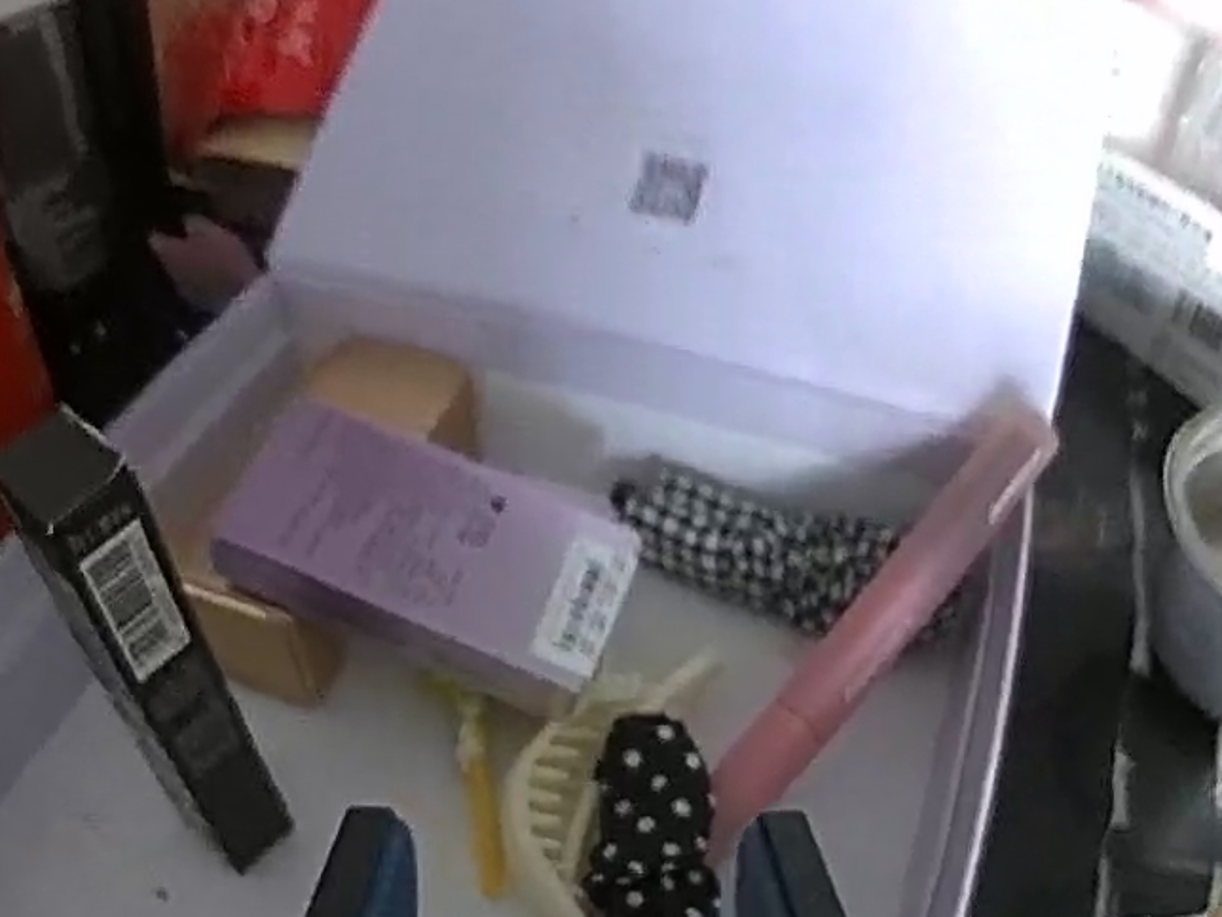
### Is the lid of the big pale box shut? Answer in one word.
No

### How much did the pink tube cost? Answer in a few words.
I can't tell from the photo.

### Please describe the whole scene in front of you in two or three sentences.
An open pale lilac box holds a jumble of small items, including a purple carton with a barcode label, brown cardboard boxes, a pink tube, a cream-coloured clip and patterned black-and-white fabric pieces. A slim black carton leans on the left, and two dark gripper tips show at the bottom edge. Around the box are a dark surface, some red items and part of a round container on the right.

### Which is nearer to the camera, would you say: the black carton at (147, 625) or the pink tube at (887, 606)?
The black carton, I think.

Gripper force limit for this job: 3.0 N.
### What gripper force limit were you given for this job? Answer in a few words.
3.0 N

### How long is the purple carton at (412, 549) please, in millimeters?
Looks like 92 mm.

